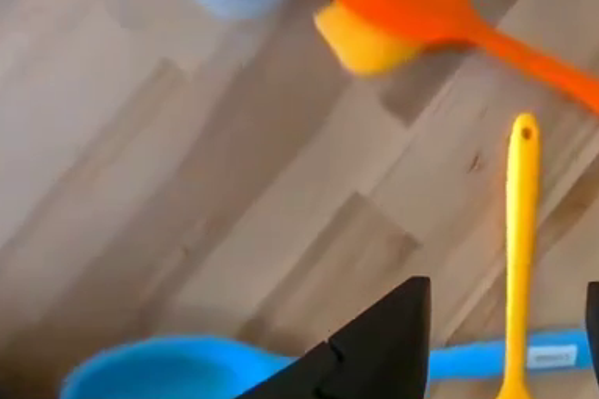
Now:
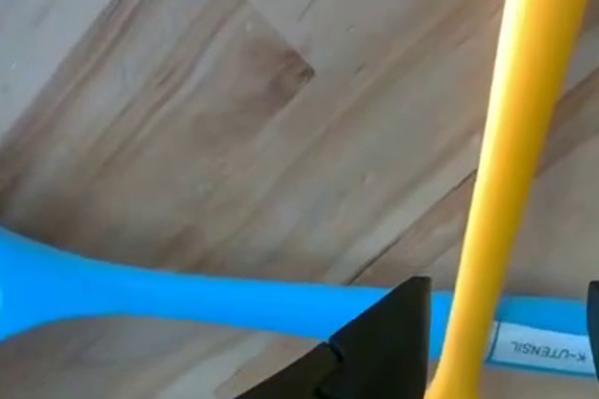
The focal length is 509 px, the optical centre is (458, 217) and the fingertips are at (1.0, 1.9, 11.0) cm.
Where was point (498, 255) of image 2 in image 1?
[523, 305]
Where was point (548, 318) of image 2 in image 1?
[549, 340]
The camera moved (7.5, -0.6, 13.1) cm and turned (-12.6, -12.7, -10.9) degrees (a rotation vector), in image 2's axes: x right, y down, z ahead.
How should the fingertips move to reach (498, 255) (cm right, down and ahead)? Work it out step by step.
Match in image 1: (523, 305)
Lens distortion: small
Without the rotation = (523, 305) rotated by (12.6, 12.7, 10.9) degrees = (633, 216)
Shift in x = 633 - 498 = 135 px
Pixels from centre = 633 - 458 = 175 px
Depth = (focal length × move right - pixels from centre × move ahead) / shift = (509 × 7.5 - 175 × 13.1) / 135 = (3817.5 - 2292.5) / 135 = 1525 / 135 = 11.3 cm
Right of the camera = (x - centre x) × depth / focal length = (498 - 458) × 11.3 / 509 = 0.9 cm
Down from the camera = (y - centre y) × depth / focal length = (255 - 217) × 11.3 / 509 = 0.8 cm
Offset = (right, down, depth) - fingertips = (0.9, 0.8, 11.3) - (1.0, 1.9, 11.0) = (-0.1, -1.1, 0.3) cm
Between the fingers? maybe
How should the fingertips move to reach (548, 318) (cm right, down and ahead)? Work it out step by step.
Match in image 1: (549, 340)
Lens distortion: small
Without the rotation = (549, 340) rotated by (12.6, 12.7, 10.9) degrees = (651, 256)
Shift in x = 651 - 548 = 103 px
Pixels from centre = 651 - 458 = 193 px
Depth = (focal length × move right - pixels from centre × move ahead) / shift = (509 × 7.5 - 193 × 13.1) / 103 = (3817.5 - 2528.3) / 103 = 1289.2 / 103 = 12.5 cm
Right of the camera = (x - centre x) × depth / focal length = (548 - 458) × 12.5 / 509 = 2.2 cm
Down from the camera = (y - centre y) × depth / focal length = (318 - 217) × 12.5 / 509 = 2.5 cm
Offset = (right, down, depth) - fingertips = (2.2, 2.5, 12.5) - (1.0, 1.9, 11.0) = (1.2, 0.6, 1.5) cm
Between the fingers? maybe
